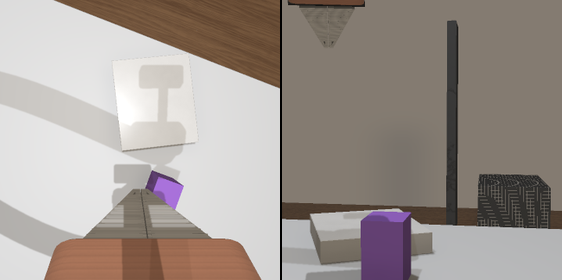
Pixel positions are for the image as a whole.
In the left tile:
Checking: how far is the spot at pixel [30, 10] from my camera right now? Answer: From where the picture was taken, the spot at pixel [30, 10] is about 395 mm away.
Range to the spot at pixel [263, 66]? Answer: Seen from the camera, the spot at pixel [263, 66] lies at a depth of 1283 mm.
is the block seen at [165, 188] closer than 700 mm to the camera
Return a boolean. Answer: true
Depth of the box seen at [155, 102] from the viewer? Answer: The depth of the box seen at [155, 102] is 390 mm.
